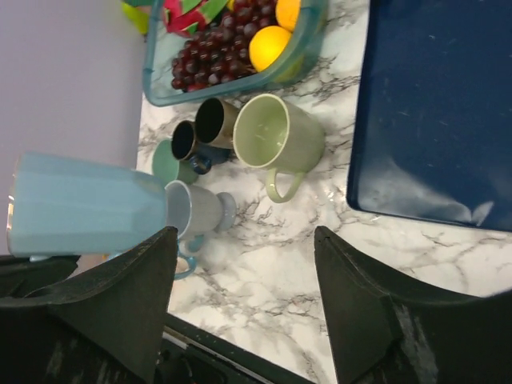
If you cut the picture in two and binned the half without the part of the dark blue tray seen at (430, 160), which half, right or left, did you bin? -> left
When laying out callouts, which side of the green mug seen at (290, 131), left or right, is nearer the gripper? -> left
